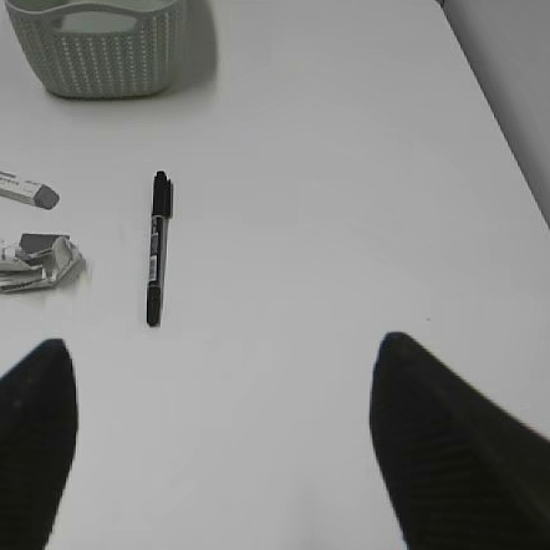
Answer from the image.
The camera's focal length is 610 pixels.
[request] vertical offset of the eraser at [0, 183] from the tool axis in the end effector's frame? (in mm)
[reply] down 68
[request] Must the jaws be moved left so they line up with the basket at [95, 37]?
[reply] yes
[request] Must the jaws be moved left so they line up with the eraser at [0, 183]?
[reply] yes
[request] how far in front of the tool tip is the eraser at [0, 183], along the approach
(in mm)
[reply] 351
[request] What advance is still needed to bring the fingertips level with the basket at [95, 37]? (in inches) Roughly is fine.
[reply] 16
